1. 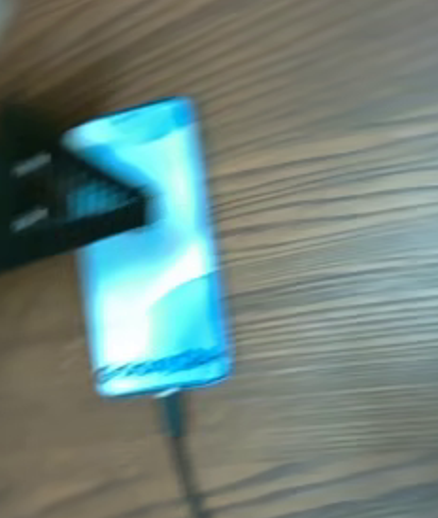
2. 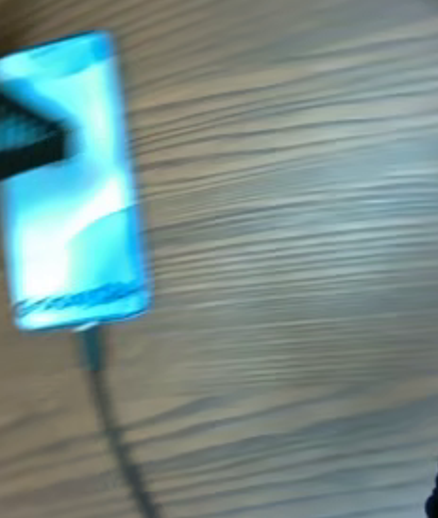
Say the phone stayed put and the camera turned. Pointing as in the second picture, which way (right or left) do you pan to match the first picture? left
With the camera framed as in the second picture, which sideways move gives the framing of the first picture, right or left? left
